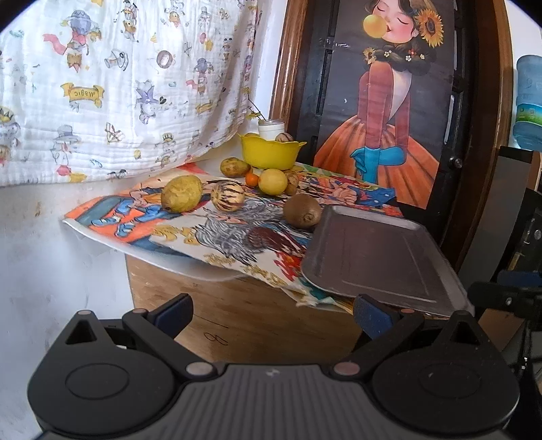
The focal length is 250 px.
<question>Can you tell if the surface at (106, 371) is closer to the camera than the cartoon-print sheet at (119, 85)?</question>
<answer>Yep</answer>
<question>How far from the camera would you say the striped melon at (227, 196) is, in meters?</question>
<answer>0.360 m</answer>
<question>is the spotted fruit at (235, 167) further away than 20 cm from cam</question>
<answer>Yep</answer>
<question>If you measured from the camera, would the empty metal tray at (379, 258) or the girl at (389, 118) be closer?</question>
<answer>The empty metal tray</answer>
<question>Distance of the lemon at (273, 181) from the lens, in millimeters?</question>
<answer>492 mm</answer>
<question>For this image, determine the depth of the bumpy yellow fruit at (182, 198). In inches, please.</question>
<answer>13.1 in</answer>
